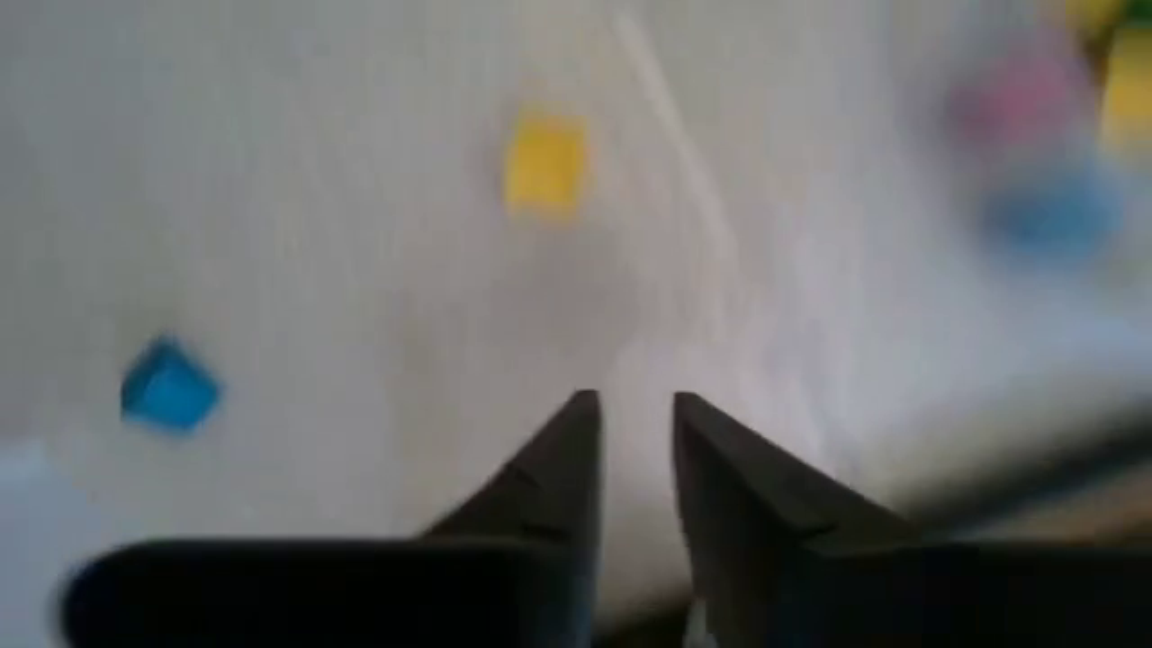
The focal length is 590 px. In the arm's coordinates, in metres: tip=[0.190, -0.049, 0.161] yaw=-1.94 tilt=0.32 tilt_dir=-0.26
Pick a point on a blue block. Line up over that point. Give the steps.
Blue block: at (171, 389)
Going straight down, the gripper lands at: (611, 348)
Error right in the picture ≈ -0.201 m
Error up in the picture ≈ -0.019 m
Picture right, in the arm's axes = (cos(yaw), sin(yaw)) = (cos(-1.94), sin(-1.94)) = (-0.361, -0.933)
Picture up, in the arm's axes = (-sin(yaw), cos(yaw)) = (0.933, -0.361)
Move = error right × picture right + error up × picture up = -0.201 × (-0.361, -0.933) + (-0.019) × (0.933, -0.361) = (0.055, 0.194) m
Goal = tip + move = (0.190, -0.049) + (0.055, 0.194) = (0.245, 0.145) m
Length of the move = √(0.055² + 0.194²) = 0.202 m
Lined up to begin with (within 0.02 m)? 0.202 ≥ 0.02, so no
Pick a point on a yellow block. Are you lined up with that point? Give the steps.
Yellow block: at (546, 162)
Going straight down, the gripper lands at: (611, 348)
Error right in the picture ≈ -0.029 m
Error up in the picture ≈ 0.081 m
Picture right, in the arm's axes = (cos(yaw), sin(yaw)) = (cos(-1.94), sin(-1.94)) = (-0.361, -0.933)
Picture up, in the arm's axes = (-sin(yaw), cos(yaw)) = (0.933, -0.361)
Move = error right × picture right + error up × picture up = -0.029 × (-0.361, -0.933) + 0.081 × (0.933, -0.361) = (0.086, -0.002) m
Goal = tip + move = (0.190, -0.049) + (0.086, -0.002) = (0.276, -0.051) m
Length of the move = √(0.086² + (-0.002)²) = 0.086 m
Lined up (within 0.02 m)? 0.086 ≥ 0.02, so no
